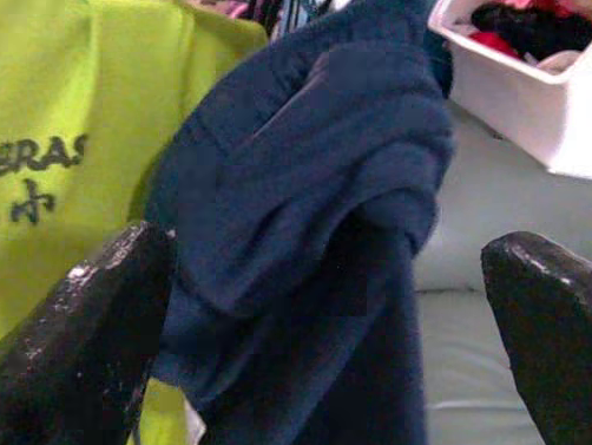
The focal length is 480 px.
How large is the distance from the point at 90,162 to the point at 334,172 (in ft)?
0.475

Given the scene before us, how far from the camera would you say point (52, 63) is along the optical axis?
0.211 m

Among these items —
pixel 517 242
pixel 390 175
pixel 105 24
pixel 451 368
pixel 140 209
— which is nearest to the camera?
pixel 517 242

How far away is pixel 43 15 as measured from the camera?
197 millimetres

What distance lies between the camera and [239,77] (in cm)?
18.4

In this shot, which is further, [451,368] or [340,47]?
[451,368]

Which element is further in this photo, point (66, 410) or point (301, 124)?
point (301, 124)

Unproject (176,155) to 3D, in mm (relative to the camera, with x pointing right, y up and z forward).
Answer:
(-49, 28, 195)

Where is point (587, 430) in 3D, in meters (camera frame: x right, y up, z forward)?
(0.044, -0.031, 0.072)

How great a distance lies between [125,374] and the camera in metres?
0.077

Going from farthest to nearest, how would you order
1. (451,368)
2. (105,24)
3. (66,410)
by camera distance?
(451,368) → (105,24) → (66,410)

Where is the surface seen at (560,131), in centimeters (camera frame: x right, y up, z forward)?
(34.3, 11.8, 61.7)

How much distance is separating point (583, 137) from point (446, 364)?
1.160 ft

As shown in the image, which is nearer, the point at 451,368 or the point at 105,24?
the point at 105,24

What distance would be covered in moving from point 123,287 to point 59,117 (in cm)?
18.5

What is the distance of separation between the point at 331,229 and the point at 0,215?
0.522ft

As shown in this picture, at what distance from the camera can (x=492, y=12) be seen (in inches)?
30.12

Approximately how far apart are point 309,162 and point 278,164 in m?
0.012

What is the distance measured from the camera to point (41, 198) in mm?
237

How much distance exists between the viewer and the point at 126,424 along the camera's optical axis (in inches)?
3.13

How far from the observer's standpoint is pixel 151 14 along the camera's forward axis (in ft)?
0.829

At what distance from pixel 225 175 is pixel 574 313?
0.451ft

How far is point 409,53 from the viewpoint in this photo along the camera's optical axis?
18.3cm
